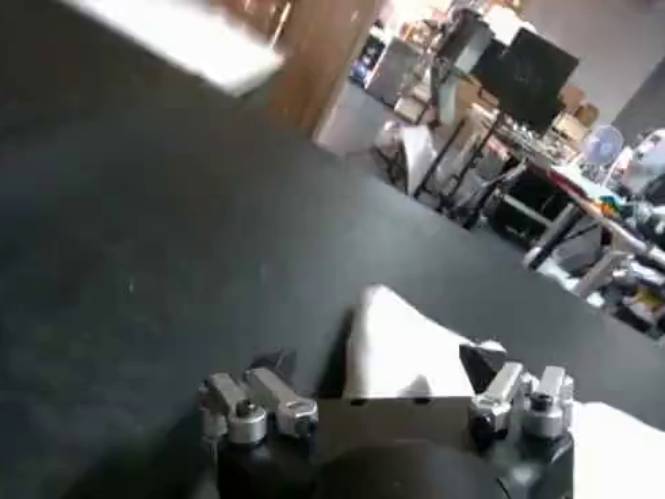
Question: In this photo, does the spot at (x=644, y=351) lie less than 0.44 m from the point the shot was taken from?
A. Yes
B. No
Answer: B.

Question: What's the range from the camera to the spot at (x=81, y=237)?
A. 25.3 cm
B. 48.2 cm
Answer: A.

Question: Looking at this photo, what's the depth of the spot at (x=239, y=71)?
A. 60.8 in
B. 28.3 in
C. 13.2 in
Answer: B.

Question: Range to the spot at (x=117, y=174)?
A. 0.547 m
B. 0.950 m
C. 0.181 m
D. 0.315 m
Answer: D.

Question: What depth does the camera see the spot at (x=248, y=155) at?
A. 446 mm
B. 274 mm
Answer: A.

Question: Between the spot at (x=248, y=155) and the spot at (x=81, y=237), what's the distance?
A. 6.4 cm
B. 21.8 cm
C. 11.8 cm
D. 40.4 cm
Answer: B.

